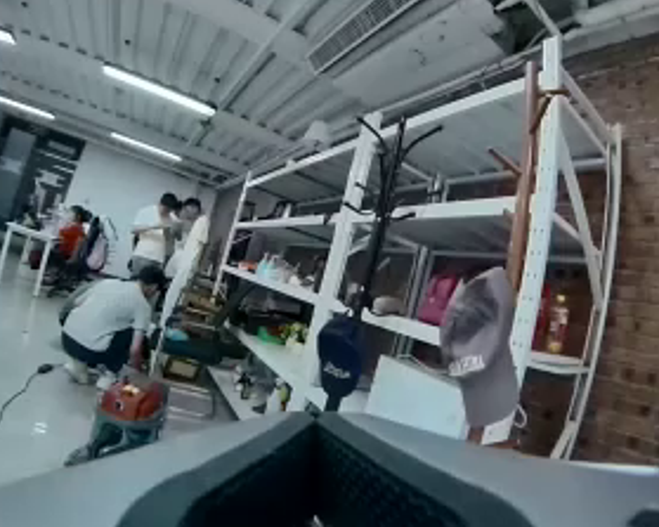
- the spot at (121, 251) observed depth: 5499 mm.
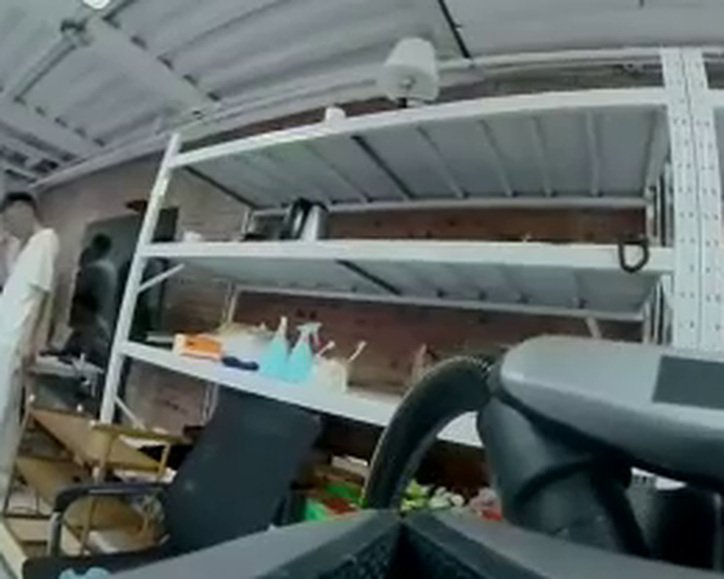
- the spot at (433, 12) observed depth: 1710 mm.
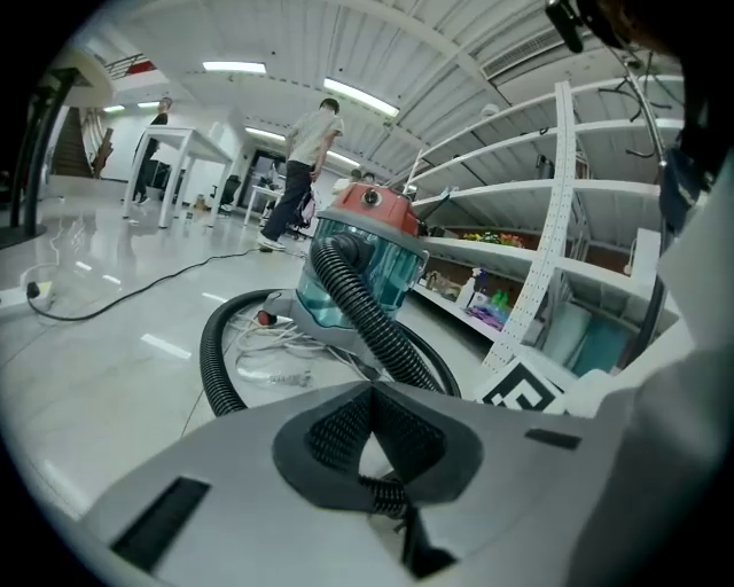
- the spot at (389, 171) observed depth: 4814 mm.
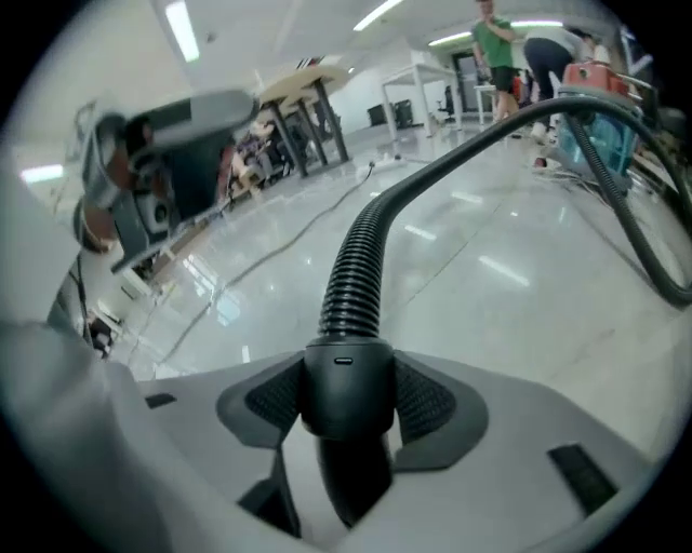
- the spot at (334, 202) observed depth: 596 mm.
